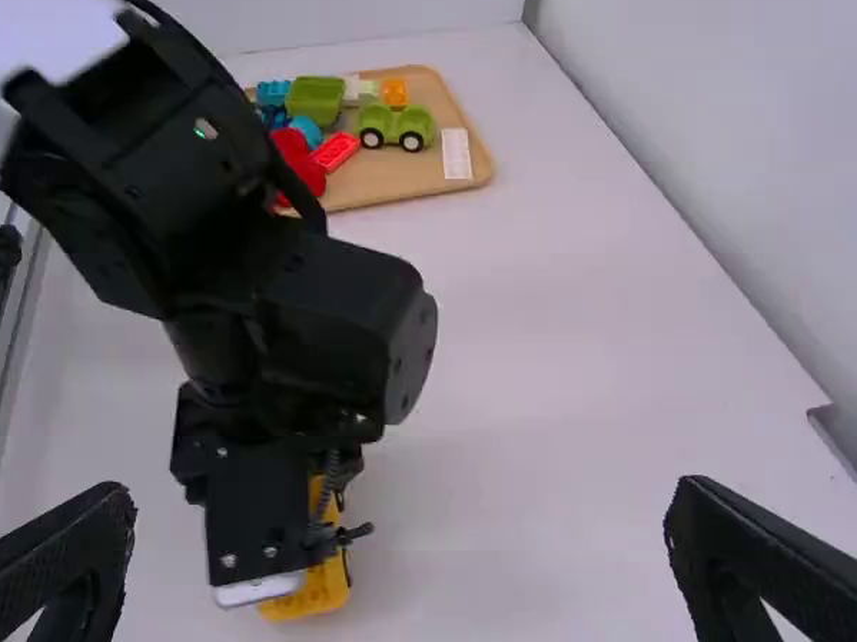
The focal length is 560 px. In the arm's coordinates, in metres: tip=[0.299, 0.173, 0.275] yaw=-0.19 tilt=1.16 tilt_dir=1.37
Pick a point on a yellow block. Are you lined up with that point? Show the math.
Yellow block: pixel (324, 592)
Where the gripper would land if lowered straight down: below the image
Error right in the image ≈ -0.045 m
Error up in the image ≈ 0.053 m
Image right, in the arm's axes = (cos(yaw), sin(yaw)) = (cos(-0.19), sin(-0.19)) = (0.982, -0.189)
Image up, in the arm's axes = (-sin(yaw), cos(yaw)) = (0.189, 0.982)
Move = error right · image right + error up · image up = -0.045 · (0.982, -0.189) + 0.053 · (0.189, 0.982) = (-0.034, 0.061) m
New position = tip + move = (0.299, 0.173) + (-0.034, 0.061) = (0.265, 0.234) m
Length of the move = √((-0.034)² + 0.061²) = 0.070 m
Lined up (within 0.02 m)? 0.070 ≥ 0.02, so no
